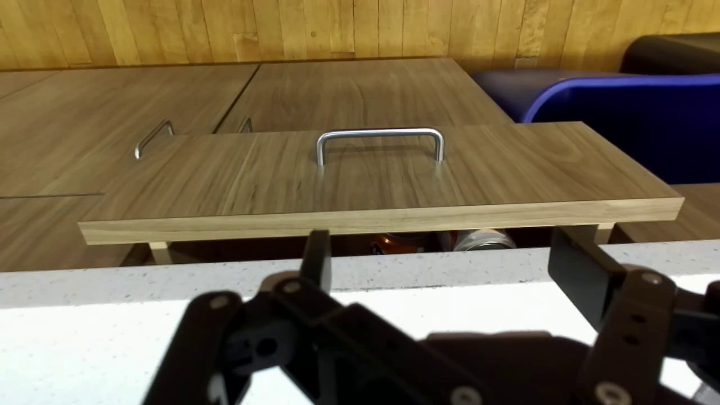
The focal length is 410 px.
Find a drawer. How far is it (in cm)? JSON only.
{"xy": [306, 96], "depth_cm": 71.9}
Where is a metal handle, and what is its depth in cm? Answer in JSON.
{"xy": [398, 131], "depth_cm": 33.8}
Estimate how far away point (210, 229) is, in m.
0.291
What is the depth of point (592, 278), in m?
0.132
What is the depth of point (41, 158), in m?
0.524
